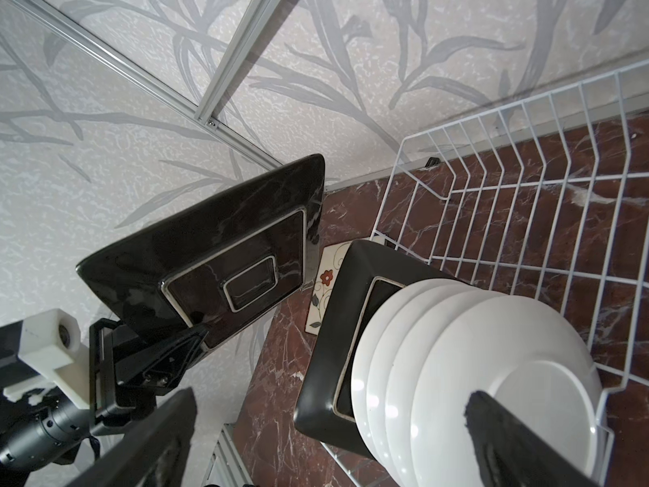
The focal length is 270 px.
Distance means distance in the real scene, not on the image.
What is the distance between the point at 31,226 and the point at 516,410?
0.869 m

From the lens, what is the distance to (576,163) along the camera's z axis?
35.4cm

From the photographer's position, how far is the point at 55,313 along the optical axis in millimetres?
202

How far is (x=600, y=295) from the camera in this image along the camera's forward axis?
28.7 centimetres

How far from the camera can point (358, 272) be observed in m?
0.295

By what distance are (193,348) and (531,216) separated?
17.51 inches

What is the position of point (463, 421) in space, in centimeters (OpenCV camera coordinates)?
(10.8, 12.8, 20.9)

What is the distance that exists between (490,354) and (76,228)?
811mm

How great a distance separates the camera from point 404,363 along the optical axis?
23.4 centimetres

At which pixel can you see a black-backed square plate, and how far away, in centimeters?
(327, 337), 28.7 centimeters

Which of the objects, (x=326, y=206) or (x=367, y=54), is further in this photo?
(x=326, y=206)

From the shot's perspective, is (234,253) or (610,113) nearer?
(234,253)

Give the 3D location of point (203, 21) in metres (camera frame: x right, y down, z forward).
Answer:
(-0.214, -0.367, 0.489)

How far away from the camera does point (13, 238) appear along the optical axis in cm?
56.8

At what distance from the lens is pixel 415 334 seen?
0.240 m

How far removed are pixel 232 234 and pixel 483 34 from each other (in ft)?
1.298

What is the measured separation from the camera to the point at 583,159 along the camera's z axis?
0.349m

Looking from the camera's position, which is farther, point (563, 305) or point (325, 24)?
point (325, 24)
